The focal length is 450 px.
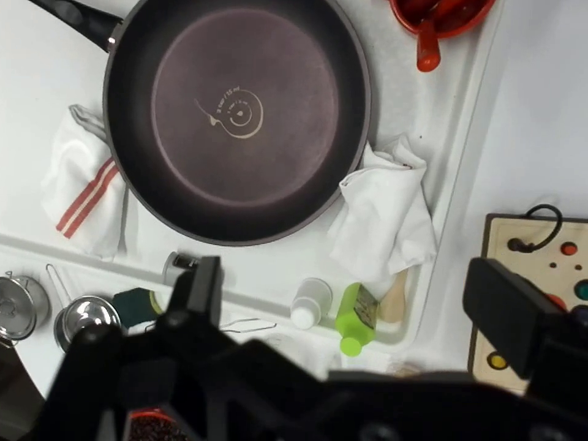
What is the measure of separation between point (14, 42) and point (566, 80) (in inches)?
26.55

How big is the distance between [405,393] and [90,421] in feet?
0.18

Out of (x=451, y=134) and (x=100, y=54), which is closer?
(x=451, y=134)

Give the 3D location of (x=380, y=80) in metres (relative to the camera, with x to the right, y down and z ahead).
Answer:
(0.095, -0.155, 0.506)

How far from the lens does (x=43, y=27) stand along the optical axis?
0.58m

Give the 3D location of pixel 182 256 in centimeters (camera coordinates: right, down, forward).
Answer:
(-14.9, 4.8, 59.1)

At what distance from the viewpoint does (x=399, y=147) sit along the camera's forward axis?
48.8 centimetres

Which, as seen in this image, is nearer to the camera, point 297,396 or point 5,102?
point 297,396

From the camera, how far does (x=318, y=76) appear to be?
51.9 cm

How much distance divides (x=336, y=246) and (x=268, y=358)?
17.87 inches

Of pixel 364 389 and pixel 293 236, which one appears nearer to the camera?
pixel 364 389

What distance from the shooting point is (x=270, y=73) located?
529 mm

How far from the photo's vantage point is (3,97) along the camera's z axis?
2.017ft

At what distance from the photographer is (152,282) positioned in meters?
0.60

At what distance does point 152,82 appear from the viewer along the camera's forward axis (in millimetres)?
557

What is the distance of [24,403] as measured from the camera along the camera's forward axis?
175.6cm

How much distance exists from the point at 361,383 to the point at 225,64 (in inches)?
20.19
